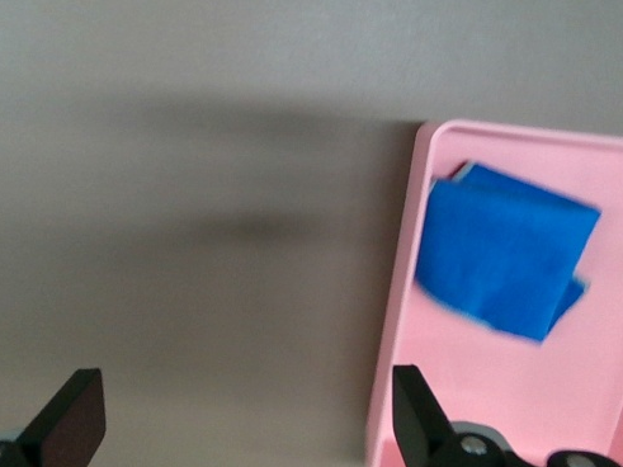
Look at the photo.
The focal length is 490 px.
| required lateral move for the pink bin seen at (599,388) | right |
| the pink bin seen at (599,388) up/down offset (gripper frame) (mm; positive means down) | 149 |
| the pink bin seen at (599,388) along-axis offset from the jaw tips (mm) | 262 |
